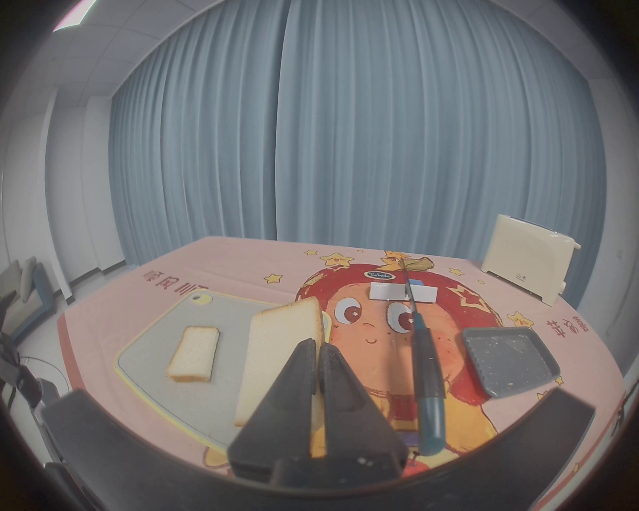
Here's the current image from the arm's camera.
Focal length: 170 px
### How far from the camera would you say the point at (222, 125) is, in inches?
The range from the camera to the point at (222, 125) is 35.6 in.

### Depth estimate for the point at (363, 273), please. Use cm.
From where the picture was taken, the point at (363, 273) is about 35.9 cm away.

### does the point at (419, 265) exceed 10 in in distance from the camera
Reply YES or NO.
YES

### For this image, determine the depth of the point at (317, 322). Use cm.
Relative to the camera, the point at (317, 322) sits at a depth of 9.8 cm.

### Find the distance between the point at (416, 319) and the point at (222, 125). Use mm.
The distance from the point at (416, 319) to the point at (222, 125) is 1421 mm.

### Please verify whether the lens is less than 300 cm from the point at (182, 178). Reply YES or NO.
YES

